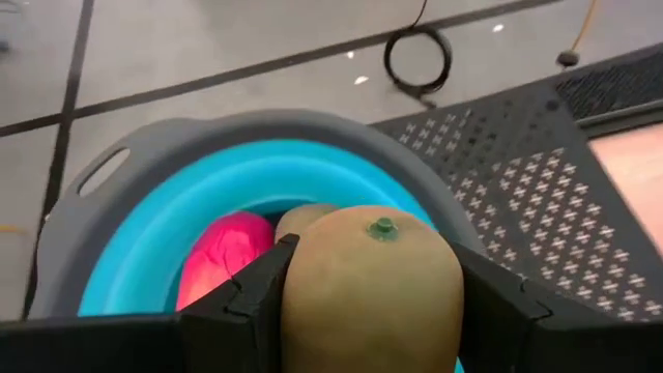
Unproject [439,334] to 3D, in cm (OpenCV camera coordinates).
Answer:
(2.3, 3.1, 7.2)

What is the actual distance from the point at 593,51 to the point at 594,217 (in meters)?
1.77

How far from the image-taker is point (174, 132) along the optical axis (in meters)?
0.18

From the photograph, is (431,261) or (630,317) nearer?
(431,261)

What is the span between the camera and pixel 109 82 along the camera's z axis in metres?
1.62

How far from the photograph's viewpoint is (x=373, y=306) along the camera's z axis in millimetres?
70

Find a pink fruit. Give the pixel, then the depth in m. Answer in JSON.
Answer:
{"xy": [230, 257], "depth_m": 0.178}

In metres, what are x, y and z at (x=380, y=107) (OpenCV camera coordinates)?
(0.205, -0.365, 1.480)

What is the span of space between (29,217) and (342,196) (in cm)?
165.4

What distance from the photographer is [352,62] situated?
159.8 cm

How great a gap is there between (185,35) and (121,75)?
374mm

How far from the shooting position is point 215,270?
6.80 inches

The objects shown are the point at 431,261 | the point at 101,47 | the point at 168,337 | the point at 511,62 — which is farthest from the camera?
the point at 101,47

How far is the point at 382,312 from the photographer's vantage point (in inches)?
2.75

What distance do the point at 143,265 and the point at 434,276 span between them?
17.3 centimetres

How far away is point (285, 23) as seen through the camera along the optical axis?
1709mm

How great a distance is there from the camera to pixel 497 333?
2.81 inches

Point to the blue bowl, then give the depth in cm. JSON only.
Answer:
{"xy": [155, 224], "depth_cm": 18.9}

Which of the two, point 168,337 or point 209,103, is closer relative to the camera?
point 168,337
